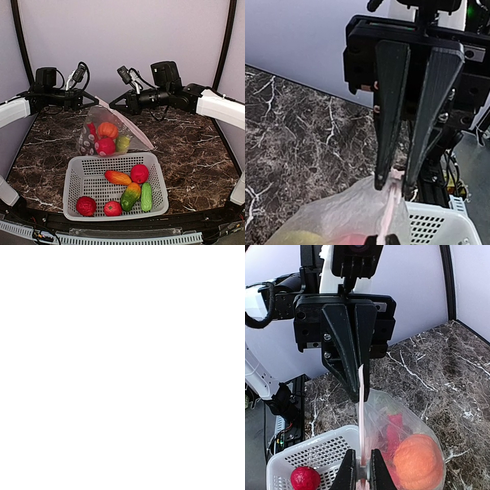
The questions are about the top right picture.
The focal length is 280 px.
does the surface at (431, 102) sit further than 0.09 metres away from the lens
yes

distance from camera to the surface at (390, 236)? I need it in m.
0.090 metres

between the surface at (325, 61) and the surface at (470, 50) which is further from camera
the surface at (325, 61)

